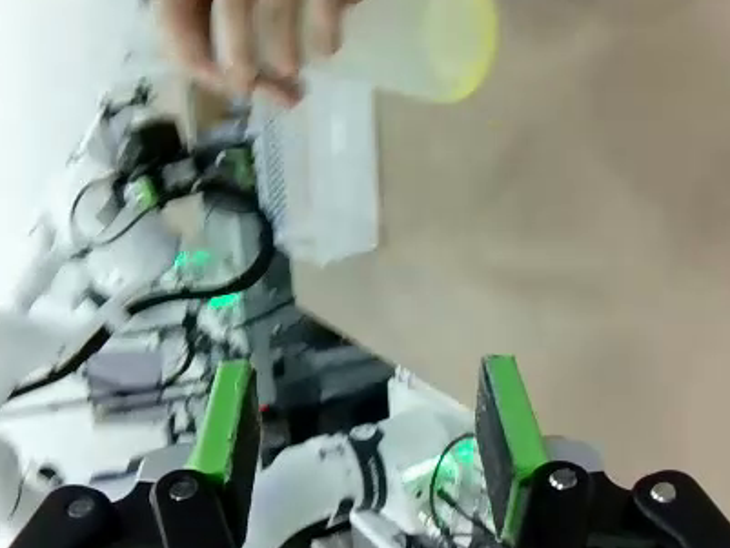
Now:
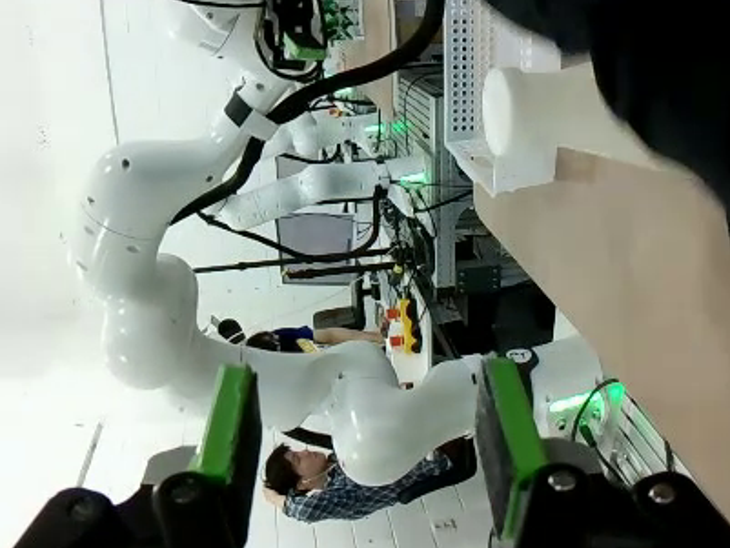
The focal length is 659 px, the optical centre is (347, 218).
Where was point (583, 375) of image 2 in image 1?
[429, 440]
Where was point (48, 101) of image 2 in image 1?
out of view
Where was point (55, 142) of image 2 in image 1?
out of view
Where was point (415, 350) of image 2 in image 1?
hidden
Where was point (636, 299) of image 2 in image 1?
[478, 330]
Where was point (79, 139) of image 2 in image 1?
out of view
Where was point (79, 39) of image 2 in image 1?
out of view
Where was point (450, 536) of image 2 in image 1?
out of view
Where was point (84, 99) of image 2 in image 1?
out of view
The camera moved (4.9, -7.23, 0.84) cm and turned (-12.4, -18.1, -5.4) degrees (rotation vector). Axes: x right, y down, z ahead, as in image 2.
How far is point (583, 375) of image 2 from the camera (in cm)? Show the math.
Match in image 1: (429, 440)
Lens distortion: too large to triangulate
Depth by eye ≈ 86.7 cm
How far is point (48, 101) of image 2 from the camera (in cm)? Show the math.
Match in image 1: out of view, so can't triangulate
Depth by eye ≈ 407.0 cm
